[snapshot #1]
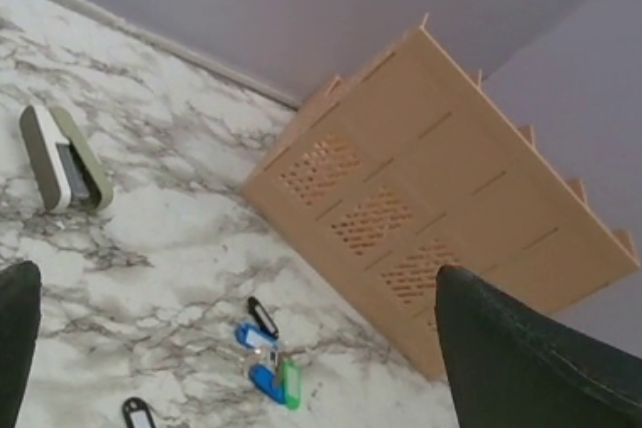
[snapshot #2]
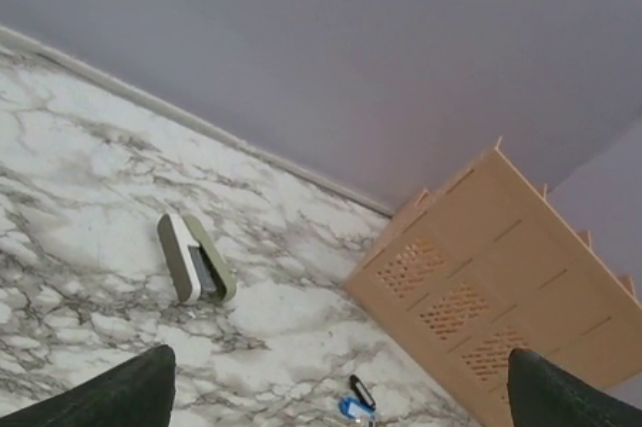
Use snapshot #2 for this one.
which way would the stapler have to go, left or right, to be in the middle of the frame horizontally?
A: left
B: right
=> B
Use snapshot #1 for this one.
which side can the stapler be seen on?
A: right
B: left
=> B
